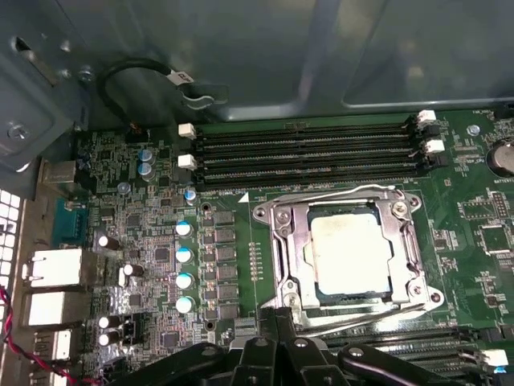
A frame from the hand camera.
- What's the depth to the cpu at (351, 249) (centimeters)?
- about 17.9 centimeters
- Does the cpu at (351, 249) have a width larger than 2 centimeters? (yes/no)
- yes
